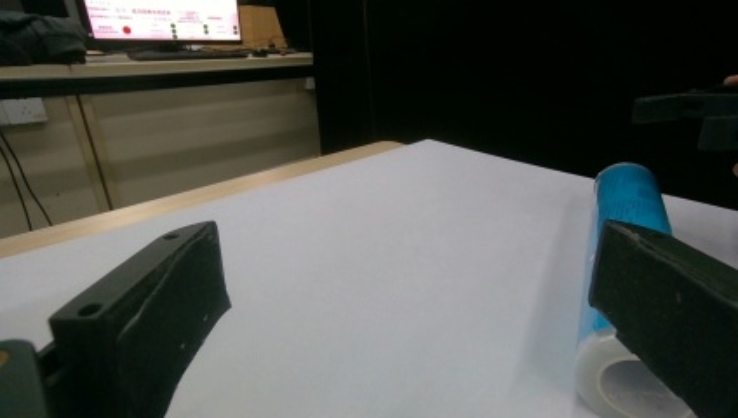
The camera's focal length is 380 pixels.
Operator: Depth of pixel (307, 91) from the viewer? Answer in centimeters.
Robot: Somewhere near 173.2cm.
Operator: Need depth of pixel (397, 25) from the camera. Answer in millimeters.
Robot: Depth: 1109mm.
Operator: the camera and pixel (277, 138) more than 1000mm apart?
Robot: yes
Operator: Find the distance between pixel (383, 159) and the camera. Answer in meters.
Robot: About 0.588m.
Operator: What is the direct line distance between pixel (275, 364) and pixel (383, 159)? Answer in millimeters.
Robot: I'd say 409mm.
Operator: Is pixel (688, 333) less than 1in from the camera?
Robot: no
